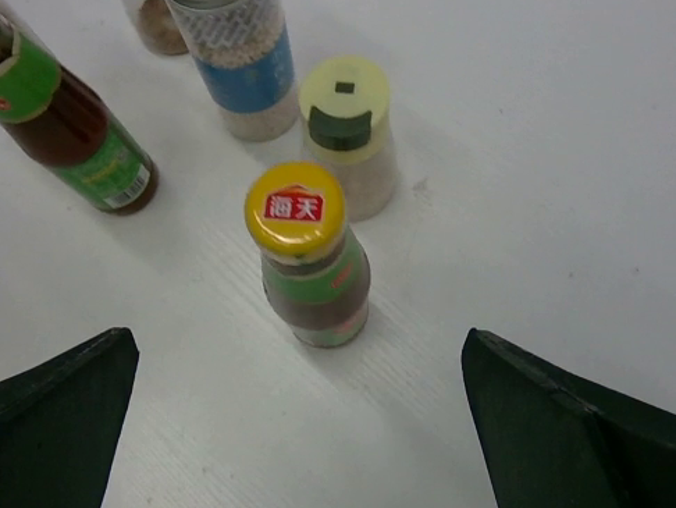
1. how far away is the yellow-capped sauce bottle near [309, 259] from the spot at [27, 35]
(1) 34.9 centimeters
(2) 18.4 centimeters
2
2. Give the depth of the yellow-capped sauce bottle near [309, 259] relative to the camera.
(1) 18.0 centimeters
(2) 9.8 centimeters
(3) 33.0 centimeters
1
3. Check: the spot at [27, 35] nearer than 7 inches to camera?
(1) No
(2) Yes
1
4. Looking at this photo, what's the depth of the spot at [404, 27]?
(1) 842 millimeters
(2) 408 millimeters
2
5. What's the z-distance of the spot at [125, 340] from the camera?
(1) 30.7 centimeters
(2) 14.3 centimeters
2
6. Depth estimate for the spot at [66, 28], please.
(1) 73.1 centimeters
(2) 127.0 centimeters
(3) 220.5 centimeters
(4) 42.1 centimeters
4
